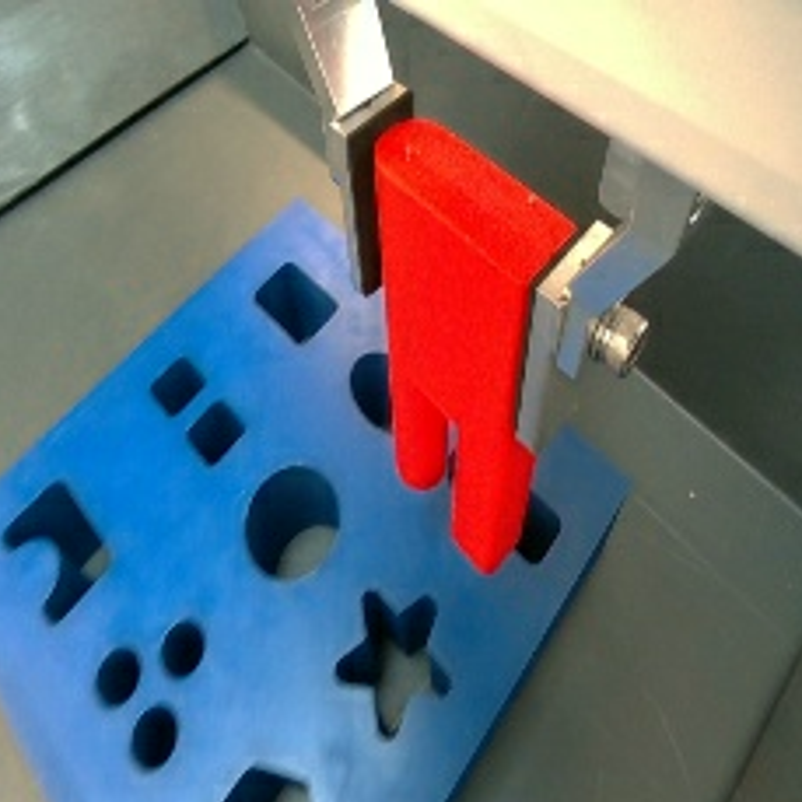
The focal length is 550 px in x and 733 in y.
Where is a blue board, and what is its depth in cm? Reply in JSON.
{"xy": [159, 663], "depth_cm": 22.3}
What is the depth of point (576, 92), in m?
0.08
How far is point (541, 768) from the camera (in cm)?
24.8
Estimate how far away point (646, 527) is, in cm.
29.2
